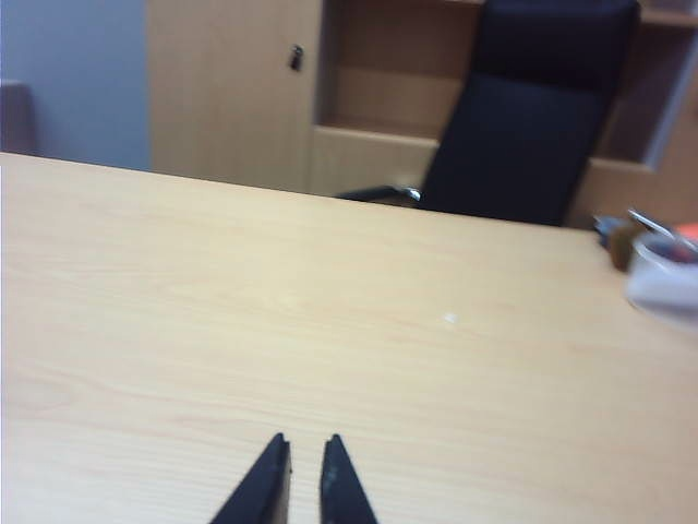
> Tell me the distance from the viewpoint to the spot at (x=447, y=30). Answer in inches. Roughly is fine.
73
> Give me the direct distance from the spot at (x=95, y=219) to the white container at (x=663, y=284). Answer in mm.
773
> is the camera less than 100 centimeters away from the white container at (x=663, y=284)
Yes.
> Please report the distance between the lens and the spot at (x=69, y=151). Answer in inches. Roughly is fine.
93
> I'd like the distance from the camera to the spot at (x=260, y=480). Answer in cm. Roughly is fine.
8
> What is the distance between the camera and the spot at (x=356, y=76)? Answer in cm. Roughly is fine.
196
